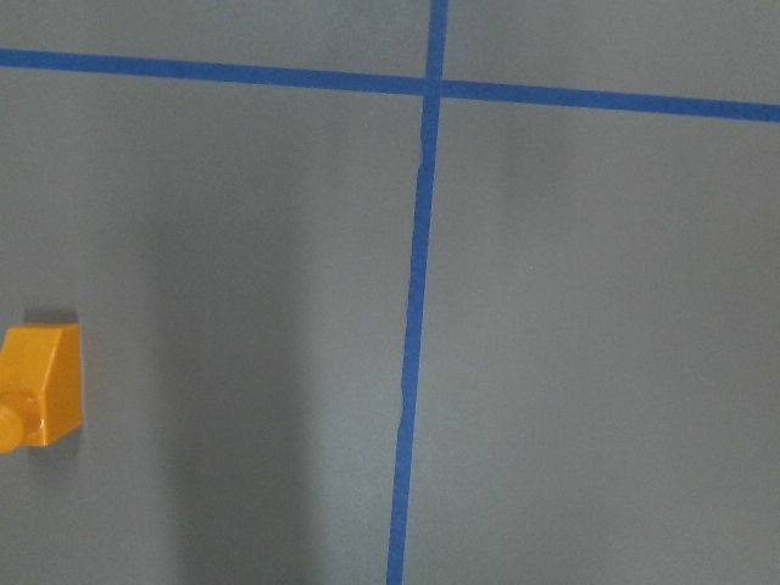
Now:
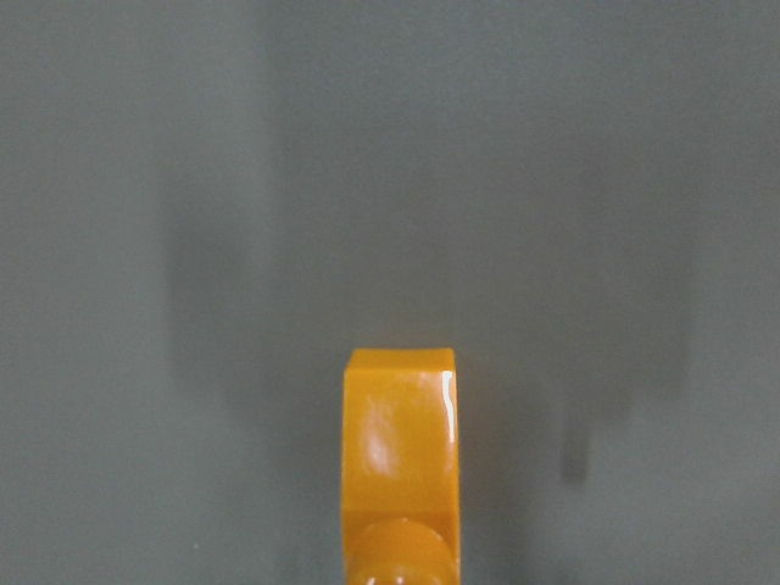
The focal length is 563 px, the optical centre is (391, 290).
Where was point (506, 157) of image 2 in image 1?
[100, 230]
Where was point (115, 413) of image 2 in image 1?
out of view
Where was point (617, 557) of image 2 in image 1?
[169, 440]
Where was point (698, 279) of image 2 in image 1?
[196, 292]
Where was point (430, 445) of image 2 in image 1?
[41, 363]
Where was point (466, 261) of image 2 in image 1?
[83, 279]
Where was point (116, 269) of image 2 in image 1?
out of view
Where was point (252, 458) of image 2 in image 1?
out of view
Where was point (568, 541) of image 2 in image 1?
[143, 431]
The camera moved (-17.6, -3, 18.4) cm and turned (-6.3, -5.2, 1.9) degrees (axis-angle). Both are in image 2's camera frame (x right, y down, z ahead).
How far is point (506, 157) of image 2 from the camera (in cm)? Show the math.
Same point in image 1: (100, 230)
Lens distortion: small
Without the rotation = (100, 230) rotated by (6.3, 5.2, -1.9) degrees = (155, 179)
Shift in x = 155 - 506 = -351 px
Pixels from centre = 155 - 391 = -236 px
Depth = (focal length * move right - pixels from centre * move ahead) / shift = (563 * (-17.6) - (-236) * 18.4) / (-351) = (-9908.8 - (-4342.4)) / (-351) = -5566.4 / (-351) = 15.9 cm
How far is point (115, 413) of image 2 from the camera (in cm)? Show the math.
Same point in image 1: out of view, so can't triangulate
Estimated depth: about 18.5 cm
